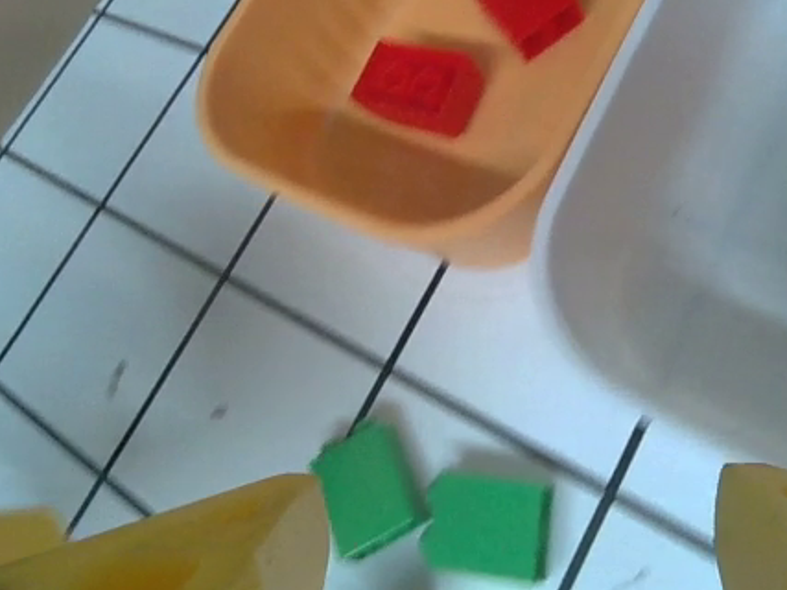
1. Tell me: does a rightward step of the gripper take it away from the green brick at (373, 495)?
yes
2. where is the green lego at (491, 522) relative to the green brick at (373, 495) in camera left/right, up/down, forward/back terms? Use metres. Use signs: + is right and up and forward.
(0.042, -0.003, -0.017)
